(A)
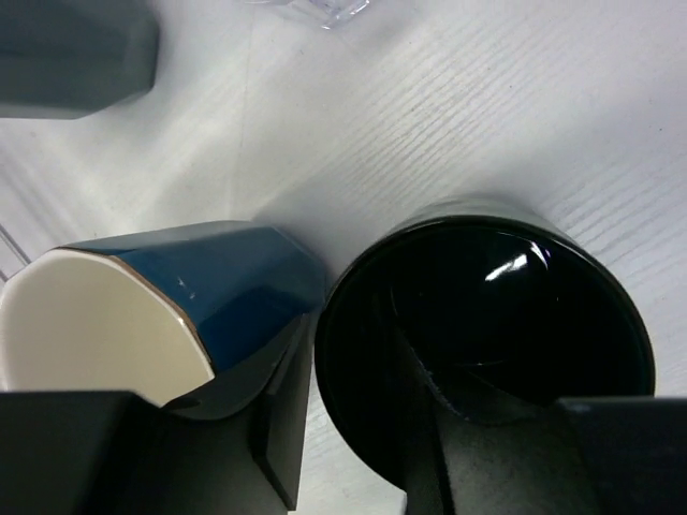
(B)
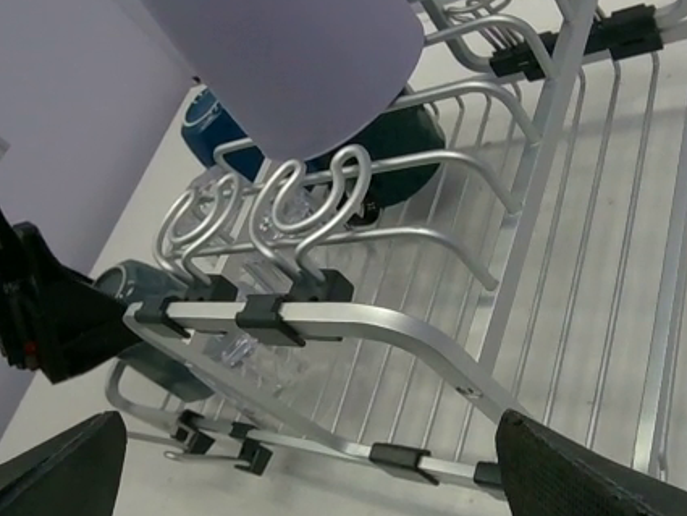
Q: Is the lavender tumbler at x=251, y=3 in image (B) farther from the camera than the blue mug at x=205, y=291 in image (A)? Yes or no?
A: yes
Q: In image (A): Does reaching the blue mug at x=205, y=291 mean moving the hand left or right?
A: left
